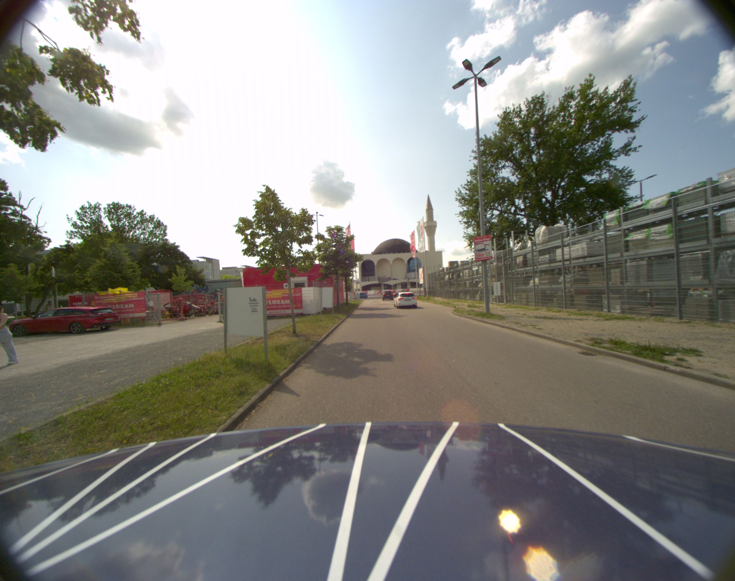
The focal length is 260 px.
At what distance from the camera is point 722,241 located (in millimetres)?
7697

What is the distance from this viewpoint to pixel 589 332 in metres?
8.02

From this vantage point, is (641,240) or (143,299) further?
(143,299)

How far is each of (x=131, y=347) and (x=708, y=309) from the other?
19557 mm

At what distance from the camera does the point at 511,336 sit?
8.65 meters

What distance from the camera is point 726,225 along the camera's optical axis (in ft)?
25.5

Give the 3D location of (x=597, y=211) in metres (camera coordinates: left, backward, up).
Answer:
(-24.43, -27.63, 8.78)

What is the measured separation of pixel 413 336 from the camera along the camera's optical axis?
30.6 ft

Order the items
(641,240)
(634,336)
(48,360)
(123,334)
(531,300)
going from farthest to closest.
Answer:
(531,300), (123,334), (641,240), (48,360), (634,336)

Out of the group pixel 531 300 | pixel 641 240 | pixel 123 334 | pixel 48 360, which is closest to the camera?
pixel 48 360

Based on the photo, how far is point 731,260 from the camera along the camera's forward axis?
751 cm

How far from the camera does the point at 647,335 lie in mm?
7145

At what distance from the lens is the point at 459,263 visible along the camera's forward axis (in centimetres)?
3112

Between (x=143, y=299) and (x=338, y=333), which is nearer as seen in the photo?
(x=338, y=333)

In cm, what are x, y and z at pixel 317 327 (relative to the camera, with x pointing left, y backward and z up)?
(230, -1157, -151)

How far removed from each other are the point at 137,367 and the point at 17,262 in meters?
50.0

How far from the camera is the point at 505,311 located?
15.3 m

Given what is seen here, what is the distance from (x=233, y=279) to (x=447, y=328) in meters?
74.5

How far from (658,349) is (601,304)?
266 inches

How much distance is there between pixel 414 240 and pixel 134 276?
122ft

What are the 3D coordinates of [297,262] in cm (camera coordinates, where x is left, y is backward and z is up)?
(239, -867, 104)

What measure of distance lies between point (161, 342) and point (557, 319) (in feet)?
54.8
